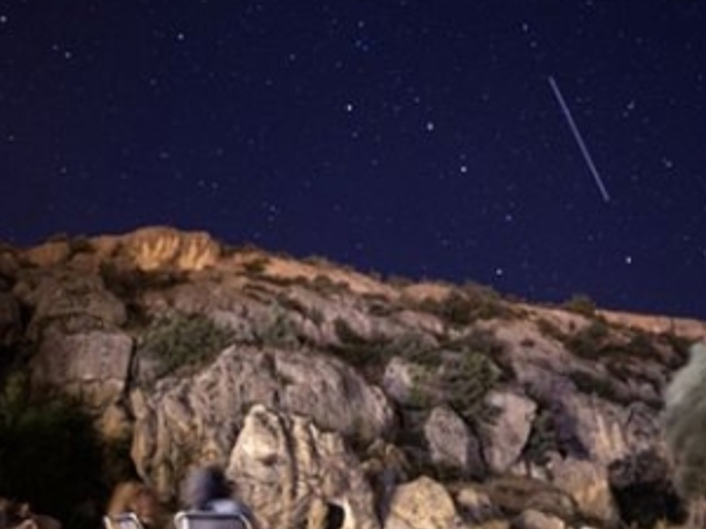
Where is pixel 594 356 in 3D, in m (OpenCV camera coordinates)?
(9.49, 3.62, 38.07)

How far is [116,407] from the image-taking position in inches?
1089

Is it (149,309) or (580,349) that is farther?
(580,349)

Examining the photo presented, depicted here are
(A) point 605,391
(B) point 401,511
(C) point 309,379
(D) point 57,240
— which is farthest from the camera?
(D) point 57,240

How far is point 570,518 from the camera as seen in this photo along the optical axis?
26.8 meters

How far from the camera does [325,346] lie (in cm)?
3238

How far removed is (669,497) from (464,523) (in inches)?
368

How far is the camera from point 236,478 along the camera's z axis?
2421cm

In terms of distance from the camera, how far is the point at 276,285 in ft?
126

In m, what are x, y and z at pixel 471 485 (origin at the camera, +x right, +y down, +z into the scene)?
(3.32, 6.18, 27.02)

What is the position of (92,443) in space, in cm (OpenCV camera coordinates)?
(-704, 485, 2656)

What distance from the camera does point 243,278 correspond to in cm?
3831

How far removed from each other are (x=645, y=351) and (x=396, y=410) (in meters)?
15.7

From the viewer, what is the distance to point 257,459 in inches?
966

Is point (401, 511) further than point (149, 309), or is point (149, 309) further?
point (149, 309)

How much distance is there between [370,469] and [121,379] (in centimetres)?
811

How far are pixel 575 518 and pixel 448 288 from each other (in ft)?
68.7

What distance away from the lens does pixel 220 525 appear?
24.5 feet

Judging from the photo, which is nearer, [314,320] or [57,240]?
[314,320]

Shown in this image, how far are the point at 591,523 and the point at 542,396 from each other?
18.9 ft

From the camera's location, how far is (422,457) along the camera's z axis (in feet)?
91.1

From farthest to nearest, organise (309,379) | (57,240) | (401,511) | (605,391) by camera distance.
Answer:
(57,240) → (605,391) → (309,379) → (401,511)

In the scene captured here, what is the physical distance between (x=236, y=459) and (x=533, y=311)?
965 inches
